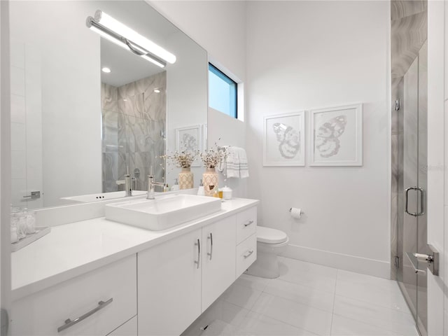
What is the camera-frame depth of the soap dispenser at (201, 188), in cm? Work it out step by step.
Opposite edges: (201, 179), (201, 195)
Physical span parallel to the image plane ≈ 14.2 cm
Span in the image = 195 − 179 = 16 px
Focal length ≈ 210 px
Depth = focal length × physical span ÷ span in the image = 210 × 14.2 ÷ 16 = 186.4 cm
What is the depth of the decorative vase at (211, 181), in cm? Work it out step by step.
Opposite edges: (210, 167), (210, 196)
Physical span parallel to the image plane ≈ 24.8 cm
Span in the image = 196 − 167 = 29 px
Depth = focal length × physical span ÷ span in the image = 210 × 24.8 ÷ 29 = 179.6 cm
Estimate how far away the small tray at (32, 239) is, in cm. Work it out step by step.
Opposite edges: (11, 250), (49, 227)
Physical span parallel to the image plane ≈ 16.9 cm
Span in the image = √((49 − 11)² + (250 − 227)²) = 44 px
Depth = focal length × physical span ÷ span in the image = 210 × 16.9 ÷ 44 = 80.7 cm
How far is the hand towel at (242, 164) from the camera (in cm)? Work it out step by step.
Opposite edges: (242, 148), (244, 178)
Physical span parallel to the image plane ≈ 34.6 cm
Span in the image = √((244 − 242)² + (178 − 148)²) = 30 px
Depth = focal length × physical span ÷ span in the image = 210 × 34.6 ÷ 30 = 242.2 cm
